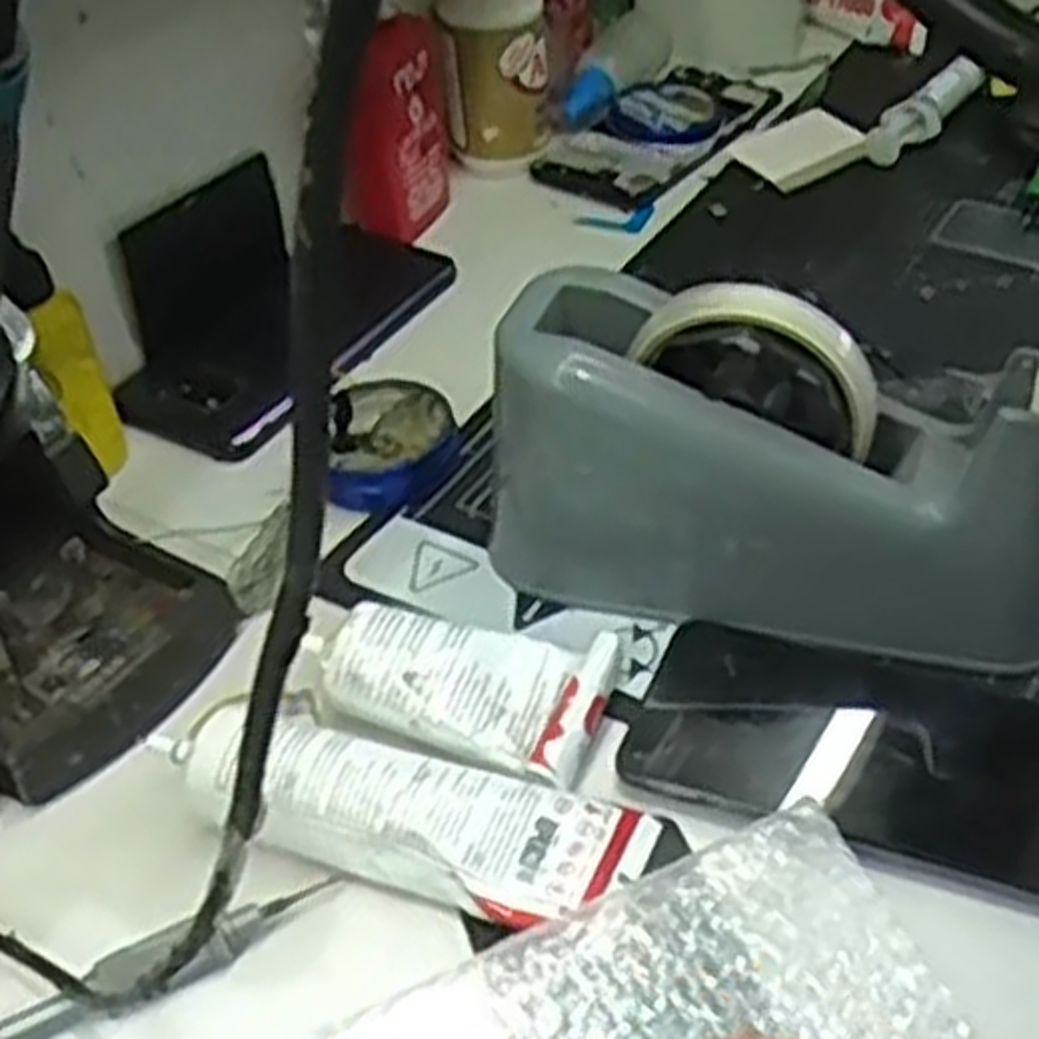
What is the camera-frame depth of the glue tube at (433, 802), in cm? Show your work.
Edges: (152, 736), (638, 877)
Physical size across the line of sight ≈ 15.5 cm
Size in pixels = √((638 − 152)² + (877 − 736)²) = 506 px
Focal length ≈ 1420 px
Depth = focal length × physical size / size in pixels = 1420 × 15.5 / 506 = 43.5 cm
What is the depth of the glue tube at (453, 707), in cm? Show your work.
Edges: (326, 639), (600, 720)
Physical size across the line of sight ≈ 9.5 cm
Size in pixels = √((600 − 326)² + (720 − 639)²) = 286 px
Depth = focal length × physical size / size in pixels = 1420 × 9.5 / 286 = 47.2 cm
